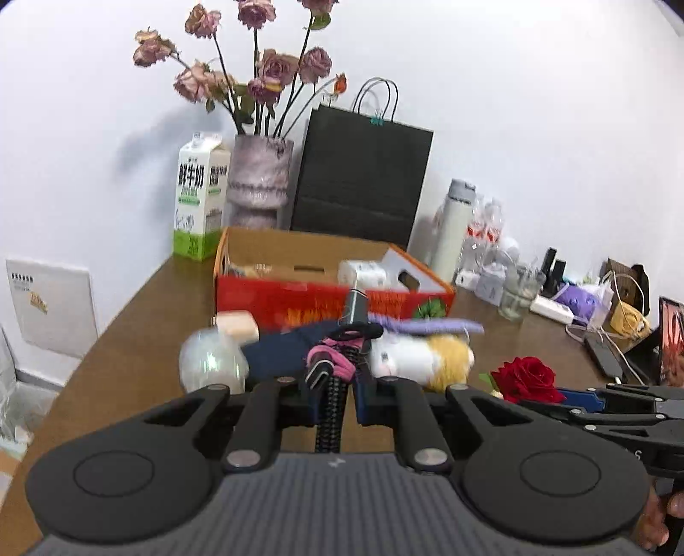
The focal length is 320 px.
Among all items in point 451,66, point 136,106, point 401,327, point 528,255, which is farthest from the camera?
point 528,255

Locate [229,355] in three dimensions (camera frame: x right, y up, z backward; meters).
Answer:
(-0.087, -0.056, -0.241)

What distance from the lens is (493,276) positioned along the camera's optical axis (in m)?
0.632

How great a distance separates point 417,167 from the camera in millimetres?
612

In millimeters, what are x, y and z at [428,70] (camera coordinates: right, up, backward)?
(216, 519, -623)

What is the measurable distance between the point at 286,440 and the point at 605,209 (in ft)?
4.089

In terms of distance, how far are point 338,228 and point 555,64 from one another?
0.854 meters

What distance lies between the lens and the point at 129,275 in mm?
725

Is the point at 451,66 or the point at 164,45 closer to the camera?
the point at 164,45

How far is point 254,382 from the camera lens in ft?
0.870

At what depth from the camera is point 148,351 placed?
29.1 cm

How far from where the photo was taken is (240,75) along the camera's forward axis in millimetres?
582

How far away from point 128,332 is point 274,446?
335 mm

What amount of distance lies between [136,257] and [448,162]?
32.84 inches

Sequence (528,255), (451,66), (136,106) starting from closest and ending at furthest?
(136,106) < (451,66) < (528,255)

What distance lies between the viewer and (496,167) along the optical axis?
0.743 m

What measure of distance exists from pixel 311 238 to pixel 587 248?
39.30 inches

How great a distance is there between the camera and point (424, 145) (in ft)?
1.948

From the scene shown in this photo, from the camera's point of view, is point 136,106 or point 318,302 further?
point 136,106

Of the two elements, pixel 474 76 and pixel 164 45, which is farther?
pixel 474 76

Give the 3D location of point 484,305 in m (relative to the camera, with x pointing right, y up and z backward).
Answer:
(0.303, -0.040, -0.619)

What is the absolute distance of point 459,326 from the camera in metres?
0.349

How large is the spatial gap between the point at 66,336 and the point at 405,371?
1.056 m
